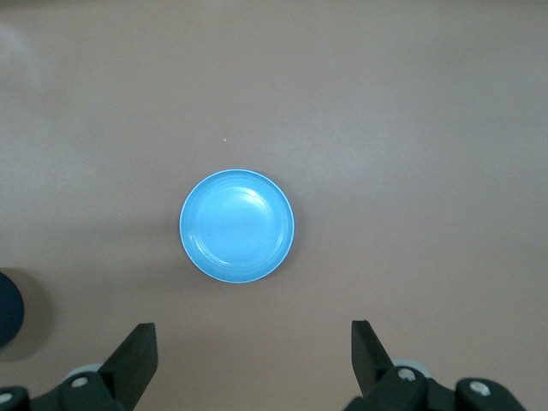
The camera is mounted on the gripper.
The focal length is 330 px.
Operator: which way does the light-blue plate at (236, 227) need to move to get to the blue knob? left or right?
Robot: Left.
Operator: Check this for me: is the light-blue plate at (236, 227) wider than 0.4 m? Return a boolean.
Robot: False
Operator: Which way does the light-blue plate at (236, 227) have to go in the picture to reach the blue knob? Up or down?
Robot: Down.
